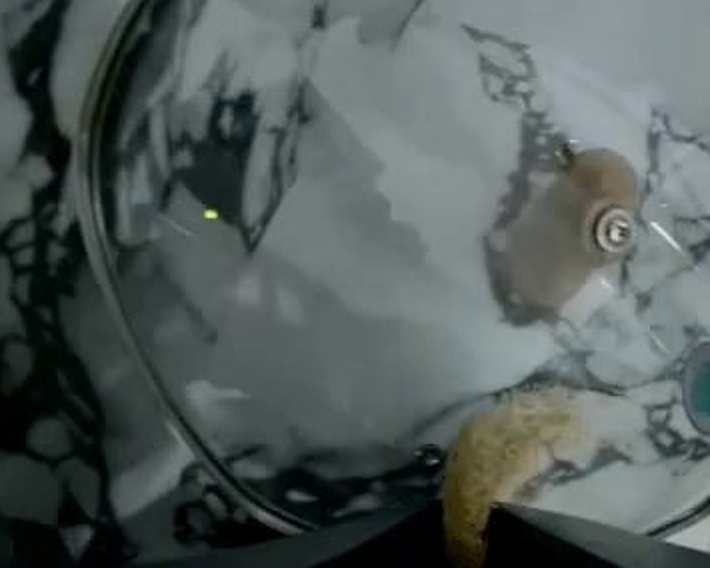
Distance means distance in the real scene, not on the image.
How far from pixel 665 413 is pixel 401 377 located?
0.145 metres

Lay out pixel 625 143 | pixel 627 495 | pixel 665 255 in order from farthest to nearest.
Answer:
pixel 625 143, pixel 665 255, pixel 627 495

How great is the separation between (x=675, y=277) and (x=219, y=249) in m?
0.242

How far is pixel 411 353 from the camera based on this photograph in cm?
13.4

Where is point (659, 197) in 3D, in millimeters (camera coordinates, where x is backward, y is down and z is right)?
(-129, -69, 180)

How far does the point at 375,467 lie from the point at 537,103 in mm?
234

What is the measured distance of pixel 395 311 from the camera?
0.465 ft

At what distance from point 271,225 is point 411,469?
0.460 ft

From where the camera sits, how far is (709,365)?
0.296 ft

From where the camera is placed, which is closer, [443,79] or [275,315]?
[275,315]

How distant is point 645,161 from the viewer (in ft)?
0.455

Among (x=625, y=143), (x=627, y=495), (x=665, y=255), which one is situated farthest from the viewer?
(x=625, y=143)

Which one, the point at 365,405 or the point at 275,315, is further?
the point at 275,315

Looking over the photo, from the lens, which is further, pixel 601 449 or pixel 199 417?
pixel 199 417

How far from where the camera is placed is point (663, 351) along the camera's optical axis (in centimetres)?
10.2

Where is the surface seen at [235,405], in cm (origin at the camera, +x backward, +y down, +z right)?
(-14.6, 5.6, -6.2)

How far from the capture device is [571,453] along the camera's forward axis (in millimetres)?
101

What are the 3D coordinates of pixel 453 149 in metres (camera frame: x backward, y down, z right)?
(-0.163, -0.078, 0.050)

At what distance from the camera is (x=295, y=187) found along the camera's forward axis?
0.171 meters

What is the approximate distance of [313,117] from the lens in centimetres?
16.6

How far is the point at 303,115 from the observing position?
0.160m

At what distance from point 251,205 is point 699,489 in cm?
29.0

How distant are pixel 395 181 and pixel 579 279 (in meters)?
0.110
